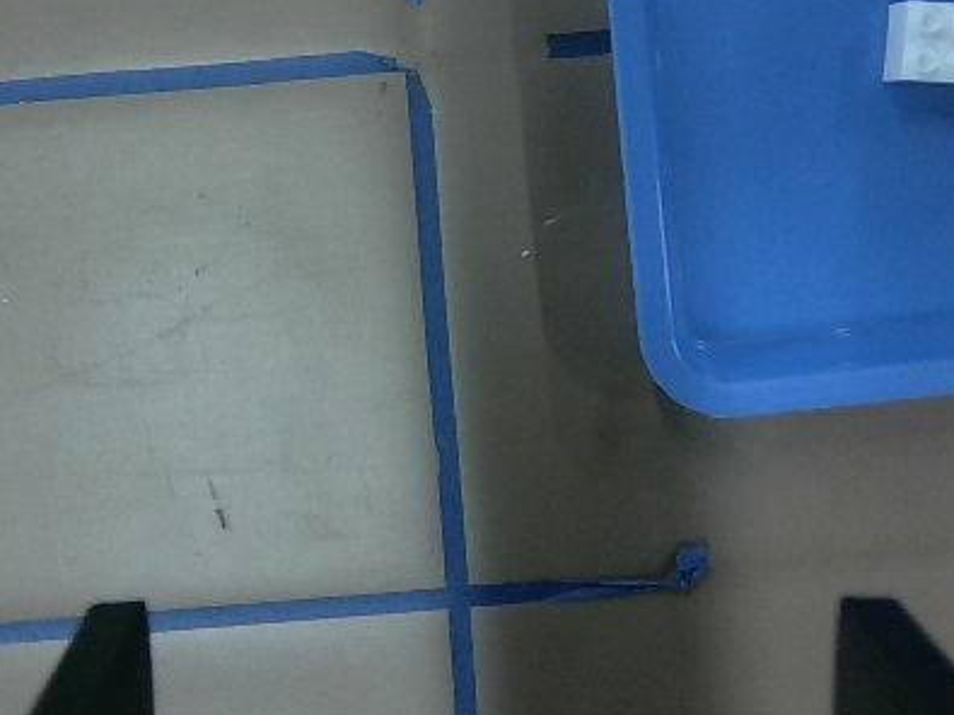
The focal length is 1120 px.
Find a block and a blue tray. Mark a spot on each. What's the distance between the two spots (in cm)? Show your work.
Block: pixel (933, 37), depth ~ 45.5 cm
Blue tray: pixel (848, 240), depth ~ 48.3 cm
Offset in the image plane ~ 8.6 cm
Depth offset = 48.3 - 45.5 = 2.8 cm
Straight-line distance = sqrt(offset in the image plane**2 + depth offset**2) = sqrt(8.6**2 + 2.8**2) = 9.0 cm
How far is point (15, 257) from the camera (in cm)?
48.6
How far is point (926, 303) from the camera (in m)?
0.485
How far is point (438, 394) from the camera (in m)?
0.490
